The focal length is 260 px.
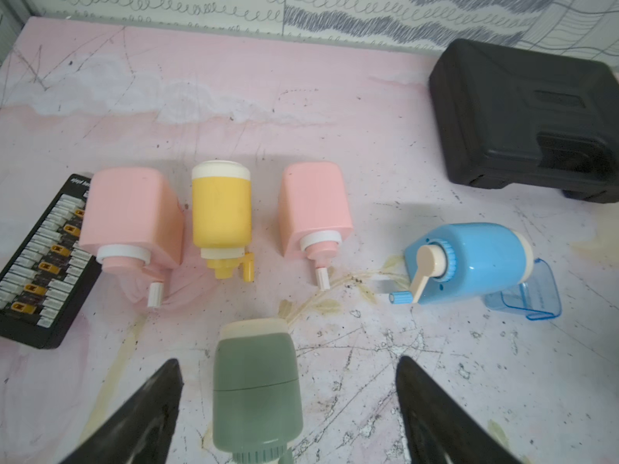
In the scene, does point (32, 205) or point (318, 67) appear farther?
point (318, 67)

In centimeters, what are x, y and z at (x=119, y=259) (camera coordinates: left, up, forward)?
(13.8, -1.8, 17.9)

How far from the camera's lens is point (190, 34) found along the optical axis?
372 millimetres

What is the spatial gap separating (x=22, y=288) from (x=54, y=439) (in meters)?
0.115

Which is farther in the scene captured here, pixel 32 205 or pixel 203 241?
pixel 32 205

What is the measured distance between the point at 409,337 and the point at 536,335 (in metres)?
0.139

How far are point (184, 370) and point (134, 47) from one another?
0.403 meters

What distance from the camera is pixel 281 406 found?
15.6 centimetres

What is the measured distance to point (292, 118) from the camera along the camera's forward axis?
0.345m

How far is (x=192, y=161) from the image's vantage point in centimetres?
29.6

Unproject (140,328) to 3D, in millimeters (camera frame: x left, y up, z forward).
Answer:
(152, -81, 225)

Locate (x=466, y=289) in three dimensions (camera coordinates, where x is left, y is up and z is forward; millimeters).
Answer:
(-124, -42, 219)

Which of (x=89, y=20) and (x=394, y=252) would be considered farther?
(x=89, y=20)

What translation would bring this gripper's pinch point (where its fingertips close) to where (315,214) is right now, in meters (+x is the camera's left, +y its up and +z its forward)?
(-0.011, 0.061, 0.113)

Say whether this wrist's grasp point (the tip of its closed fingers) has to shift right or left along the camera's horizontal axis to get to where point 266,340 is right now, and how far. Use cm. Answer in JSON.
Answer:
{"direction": "left", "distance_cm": 2.0}

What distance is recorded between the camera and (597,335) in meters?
0.303

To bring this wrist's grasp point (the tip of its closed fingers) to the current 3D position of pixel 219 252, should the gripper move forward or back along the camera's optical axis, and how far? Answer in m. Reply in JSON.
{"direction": "forward", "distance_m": 0.098}

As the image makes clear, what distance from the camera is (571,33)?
1.566 feet

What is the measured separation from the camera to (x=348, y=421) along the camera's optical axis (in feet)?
0.755

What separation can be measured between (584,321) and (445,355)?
17.0 cm

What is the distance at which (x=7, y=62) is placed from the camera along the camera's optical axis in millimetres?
300

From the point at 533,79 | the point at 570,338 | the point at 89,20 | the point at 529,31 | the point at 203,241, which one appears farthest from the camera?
the point at 529,31

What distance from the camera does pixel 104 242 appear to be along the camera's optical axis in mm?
173

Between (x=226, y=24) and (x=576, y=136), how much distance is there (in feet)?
1.635

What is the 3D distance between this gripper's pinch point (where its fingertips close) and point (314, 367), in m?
0.159

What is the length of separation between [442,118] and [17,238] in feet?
1.653

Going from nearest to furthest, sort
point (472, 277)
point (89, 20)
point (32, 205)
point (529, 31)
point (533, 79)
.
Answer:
point (472, 277)
point (32, 205)
point (533, 79)
point (89, 20)
point (529, 31)
